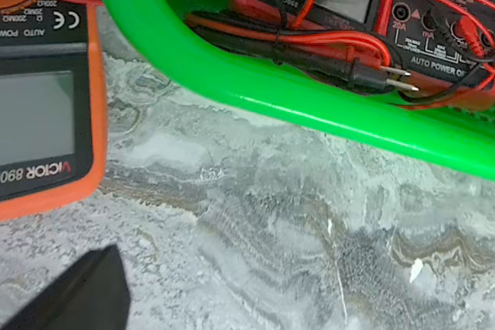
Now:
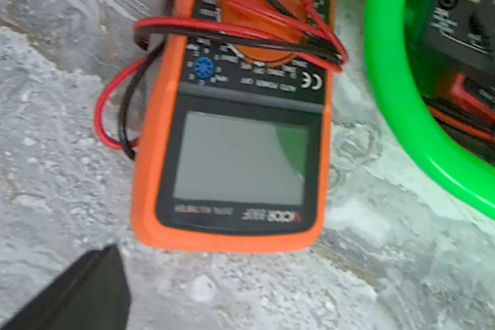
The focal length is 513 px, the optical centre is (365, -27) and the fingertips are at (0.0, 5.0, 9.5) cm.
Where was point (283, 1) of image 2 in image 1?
out of view
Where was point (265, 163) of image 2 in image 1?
[16, 119]
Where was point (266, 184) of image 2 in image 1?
[22, 141]
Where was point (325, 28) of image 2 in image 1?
out of view
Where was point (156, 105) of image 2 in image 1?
out of view
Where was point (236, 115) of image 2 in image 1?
out of view
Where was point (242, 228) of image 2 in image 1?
out of view
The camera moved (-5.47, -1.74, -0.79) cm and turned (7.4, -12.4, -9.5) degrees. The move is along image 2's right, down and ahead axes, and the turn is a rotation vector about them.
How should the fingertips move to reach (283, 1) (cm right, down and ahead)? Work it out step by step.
Match in image 1: out of view, so can't triangulate
Depth by eye ≈ 24.5 cm
Right of the camera = (x - centre x) · depth / focal length = (283 - 365) · 24.5 / 513 = -3.9 cm
Down from the camera = (y - centre y) · depth / focal length = (1 - (-27)) · 24.5 / 513 = 1.3 cm
From the fingertips = (right, down, depth) - fingertips = (-3.9, 1.3, 24.5) - (0.0, 5.0, 9.5) = (-3.9, -3.7, 15.0) cm
Between the fingers? no
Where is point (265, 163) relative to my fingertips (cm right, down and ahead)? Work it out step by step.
Match in image 1: (16, 119)
Lens distortion: small
Without the rotation = (16, 119) rotated by (-7.4, 12.4, 9.5) degrees = (128, 124)
Disparity in x = 128 - 265 = -137 px
Pixels from centre = 128 - 365 = -237 px
Depth = (focal length · move right - pixels from centre · move ahead) / disparity = (513 · (-5.47) - (-237) · (-0.79)) / (-137) = (-2806.11 - 187.23) / (-137) = -2993.34 / (-137) = 21.8 cm
Right of the camera ≈ -4.3 cm
Down from the camera ≈ 7.6 cm
From the fingertips = (right, down, depth) - fingertips = (-4.3, 7.6, 21.8) - (0.0, 5.0, 9.5) = (-4.3, 2.6, 12.3) cm
Between the fingers? no
